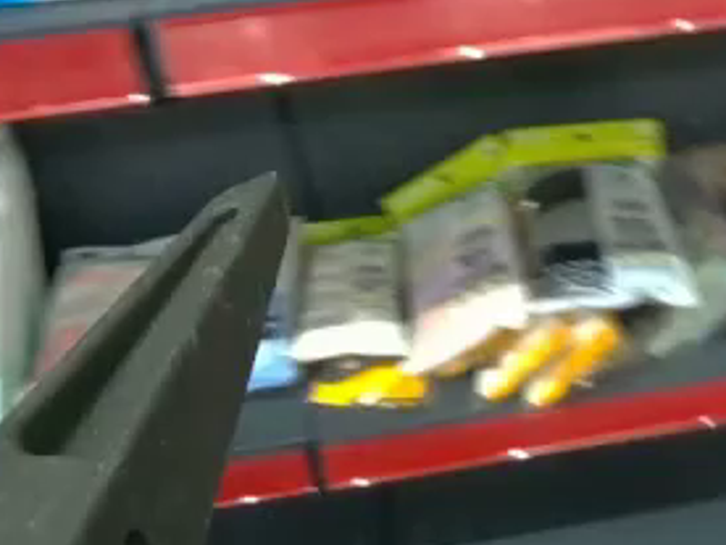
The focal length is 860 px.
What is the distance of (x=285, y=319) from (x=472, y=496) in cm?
44.9

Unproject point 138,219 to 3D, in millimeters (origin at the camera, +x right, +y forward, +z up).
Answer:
(-237, 999, 57)

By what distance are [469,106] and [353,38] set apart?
442mm

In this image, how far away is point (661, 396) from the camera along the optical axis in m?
0.744

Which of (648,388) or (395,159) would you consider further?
(395,159)

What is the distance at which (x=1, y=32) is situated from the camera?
0.495m

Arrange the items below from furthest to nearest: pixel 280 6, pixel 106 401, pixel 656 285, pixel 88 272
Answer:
1. pixel 88 272
2. pixel 656 285
3. pixel 280 6
4. pixel 106 401

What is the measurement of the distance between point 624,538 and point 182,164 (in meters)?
0.686

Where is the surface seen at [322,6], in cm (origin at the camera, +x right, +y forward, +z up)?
(-2.1, 46.9, 14.1)

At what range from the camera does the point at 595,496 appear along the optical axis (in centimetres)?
109.5

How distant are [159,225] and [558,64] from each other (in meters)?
0.464

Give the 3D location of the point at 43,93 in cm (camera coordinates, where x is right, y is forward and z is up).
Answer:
(-16.6, 50.0, 9.6)

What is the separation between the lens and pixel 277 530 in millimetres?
1140

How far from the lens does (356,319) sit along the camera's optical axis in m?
0.811

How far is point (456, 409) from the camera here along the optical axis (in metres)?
0.778

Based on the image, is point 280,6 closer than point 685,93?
Yes

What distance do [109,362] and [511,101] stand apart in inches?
32.86

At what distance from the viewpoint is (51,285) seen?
957mm

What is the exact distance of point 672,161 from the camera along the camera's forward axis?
859 mm

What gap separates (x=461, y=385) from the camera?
0.789 m

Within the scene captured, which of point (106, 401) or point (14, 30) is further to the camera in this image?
point (14, 30)

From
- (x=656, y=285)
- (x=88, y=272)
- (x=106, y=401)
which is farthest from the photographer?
(x=88, y=272)

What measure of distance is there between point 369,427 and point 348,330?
89 millimetres
